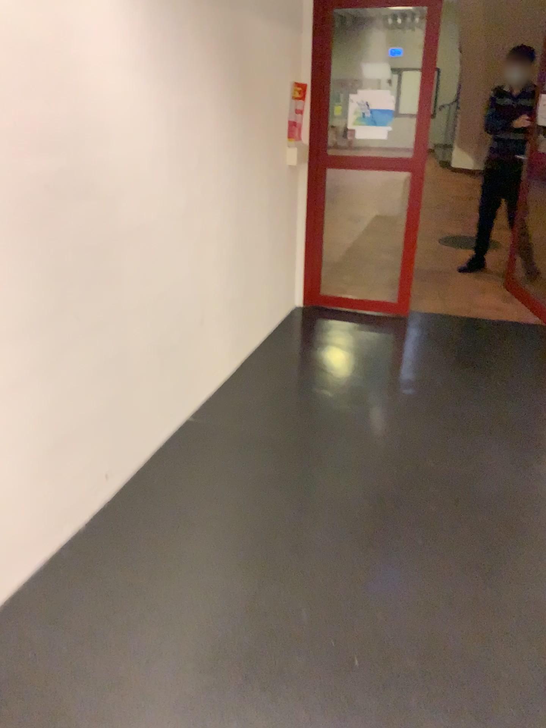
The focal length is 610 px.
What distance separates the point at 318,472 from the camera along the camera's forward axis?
263 cm

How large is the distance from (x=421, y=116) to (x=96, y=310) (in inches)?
108

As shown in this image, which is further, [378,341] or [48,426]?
[378,341]

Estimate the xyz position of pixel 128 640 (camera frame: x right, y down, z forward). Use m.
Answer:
(-0.42, 0.83, 1.77)

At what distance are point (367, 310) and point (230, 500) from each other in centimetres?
241

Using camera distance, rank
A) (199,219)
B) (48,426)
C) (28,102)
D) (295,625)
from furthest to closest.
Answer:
(199,219), (48,426), (295,625), (28,102)

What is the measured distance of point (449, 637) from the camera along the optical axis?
71.3 inches

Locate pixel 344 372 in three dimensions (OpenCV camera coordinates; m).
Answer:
(0.43, 0.10, 3.58)

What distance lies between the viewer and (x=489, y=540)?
224 cm

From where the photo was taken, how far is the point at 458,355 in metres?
3.82

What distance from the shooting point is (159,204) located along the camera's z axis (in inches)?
97.3

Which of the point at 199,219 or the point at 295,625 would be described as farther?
the point at 199,219

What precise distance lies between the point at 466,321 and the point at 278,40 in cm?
226

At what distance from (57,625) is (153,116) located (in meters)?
1.82

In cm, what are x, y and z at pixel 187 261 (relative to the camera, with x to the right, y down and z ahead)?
(-39, -44, 281)

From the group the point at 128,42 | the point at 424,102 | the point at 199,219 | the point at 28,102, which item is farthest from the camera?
the point at 424,102

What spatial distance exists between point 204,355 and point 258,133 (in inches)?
52.7

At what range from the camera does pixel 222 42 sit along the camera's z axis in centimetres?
292

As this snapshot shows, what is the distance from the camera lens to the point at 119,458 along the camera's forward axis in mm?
2467

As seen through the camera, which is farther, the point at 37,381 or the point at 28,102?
the point at 37,381

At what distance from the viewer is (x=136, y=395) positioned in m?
2.53

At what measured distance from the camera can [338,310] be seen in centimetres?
450

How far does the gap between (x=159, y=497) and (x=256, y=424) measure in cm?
72
